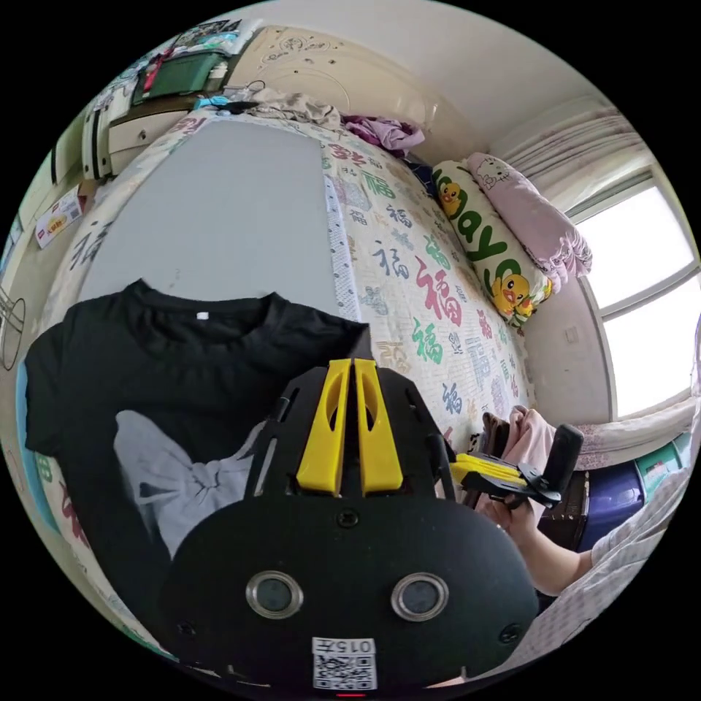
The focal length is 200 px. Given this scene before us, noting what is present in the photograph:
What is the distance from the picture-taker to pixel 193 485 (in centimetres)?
17.5

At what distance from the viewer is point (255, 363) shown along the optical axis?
0.823 feet

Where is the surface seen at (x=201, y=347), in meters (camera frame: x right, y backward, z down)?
(-0.191, -0.218, -0.012)

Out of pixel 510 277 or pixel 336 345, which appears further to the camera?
pixel 510 277

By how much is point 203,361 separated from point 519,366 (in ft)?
4.35

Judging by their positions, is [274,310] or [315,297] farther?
[315,297]

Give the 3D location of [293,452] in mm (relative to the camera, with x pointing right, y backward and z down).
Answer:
(-21, -68, 34)

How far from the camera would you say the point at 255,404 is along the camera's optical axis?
0.781 feet

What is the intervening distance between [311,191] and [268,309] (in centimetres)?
37.8

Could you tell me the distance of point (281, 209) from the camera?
13.72 inches

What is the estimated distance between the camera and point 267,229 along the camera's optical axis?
0.32 meters

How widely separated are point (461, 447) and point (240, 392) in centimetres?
50.0

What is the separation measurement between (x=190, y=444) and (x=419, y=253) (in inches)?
28.33

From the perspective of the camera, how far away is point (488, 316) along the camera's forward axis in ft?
2.58

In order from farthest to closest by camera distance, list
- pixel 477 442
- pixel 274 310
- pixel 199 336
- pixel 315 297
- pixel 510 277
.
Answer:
pixel 510 277, pixel 477 442, pixel 315 297, pixel 274 310, pixel 199 336

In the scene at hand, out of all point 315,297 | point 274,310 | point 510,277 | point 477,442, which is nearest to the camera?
point 274,310

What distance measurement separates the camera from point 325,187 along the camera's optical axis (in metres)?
0.45

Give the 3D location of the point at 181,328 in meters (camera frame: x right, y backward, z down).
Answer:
(-0.217, -0.206, -0.037)

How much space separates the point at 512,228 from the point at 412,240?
56.6 centimetres

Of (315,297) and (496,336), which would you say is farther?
(496,336)

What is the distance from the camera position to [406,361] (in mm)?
413

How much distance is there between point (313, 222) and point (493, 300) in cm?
90.8

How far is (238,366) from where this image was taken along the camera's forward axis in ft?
0.78
